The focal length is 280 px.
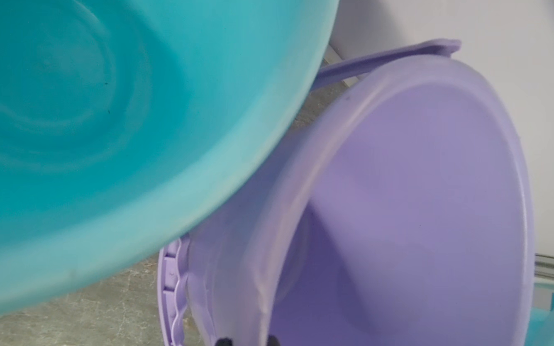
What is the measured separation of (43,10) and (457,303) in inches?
13.45

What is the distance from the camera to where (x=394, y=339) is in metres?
0.195

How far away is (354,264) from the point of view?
0.723 feet

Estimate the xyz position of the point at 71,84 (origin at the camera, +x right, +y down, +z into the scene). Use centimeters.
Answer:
(-15.6, -6.3, 19.9)

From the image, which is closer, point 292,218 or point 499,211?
point 292,218

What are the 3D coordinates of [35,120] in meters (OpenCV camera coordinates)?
(-0.176, -0.036, 0.184)

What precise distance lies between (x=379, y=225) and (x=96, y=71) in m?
0.240

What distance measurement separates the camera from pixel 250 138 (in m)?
0.076

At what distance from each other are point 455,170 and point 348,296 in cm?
10.9

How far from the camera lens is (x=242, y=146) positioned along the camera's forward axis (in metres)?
0.075

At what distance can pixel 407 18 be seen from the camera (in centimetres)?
31.7

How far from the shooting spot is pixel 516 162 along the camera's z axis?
161mm

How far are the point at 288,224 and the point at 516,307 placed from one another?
0.179 metres

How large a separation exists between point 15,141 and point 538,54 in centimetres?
45.0

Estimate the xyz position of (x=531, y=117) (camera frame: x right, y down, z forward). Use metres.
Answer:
(0.280, -0.055, 0.359)

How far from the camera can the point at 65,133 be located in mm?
194

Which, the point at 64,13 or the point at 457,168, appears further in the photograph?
the point at 64,13

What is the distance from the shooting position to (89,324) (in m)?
0.198

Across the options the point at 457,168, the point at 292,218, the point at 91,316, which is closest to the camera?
the point at 292,218

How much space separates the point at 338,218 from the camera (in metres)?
0.223

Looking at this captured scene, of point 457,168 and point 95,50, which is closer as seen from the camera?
point 457,168

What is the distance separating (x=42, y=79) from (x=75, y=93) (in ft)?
0.072

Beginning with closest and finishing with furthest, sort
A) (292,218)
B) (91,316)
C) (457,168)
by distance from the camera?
(292,218) < (457,168) < (91,316)
